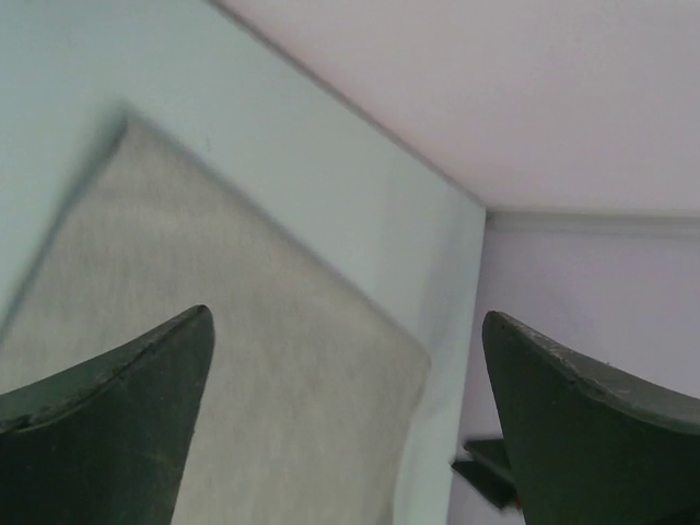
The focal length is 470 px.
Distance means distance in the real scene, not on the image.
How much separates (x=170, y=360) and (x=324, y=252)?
308mm

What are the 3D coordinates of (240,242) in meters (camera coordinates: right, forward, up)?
(-0.078, 0.334, 0.014)

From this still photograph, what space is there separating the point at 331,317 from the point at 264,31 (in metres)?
0.245

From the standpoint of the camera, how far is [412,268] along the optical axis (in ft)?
1.901

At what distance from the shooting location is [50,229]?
228 millimetres

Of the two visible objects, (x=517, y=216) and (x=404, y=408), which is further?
(x=517, y=216)

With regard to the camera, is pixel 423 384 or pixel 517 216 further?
pixel 517 216

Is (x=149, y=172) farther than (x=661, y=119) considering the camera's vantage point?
No

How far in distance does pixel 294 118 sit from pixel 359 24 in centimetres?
8.5

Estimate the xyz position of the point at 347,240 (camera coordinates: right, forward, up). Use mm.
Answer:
(-3, 451, 21)

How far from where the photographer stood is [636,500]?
0.226 ft

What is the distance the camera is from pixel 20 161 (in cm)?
21.5

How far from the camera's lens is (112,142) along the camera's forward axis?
0.820 feet

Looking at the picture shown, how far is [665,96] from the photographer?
36.7cm

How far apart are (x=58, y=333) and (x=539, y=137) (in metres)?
0.454

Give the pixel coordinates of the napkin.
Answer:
[219, 362]

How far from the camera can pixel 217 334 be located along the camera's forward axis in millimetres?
324

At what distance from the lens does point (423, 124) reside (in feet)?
1.599
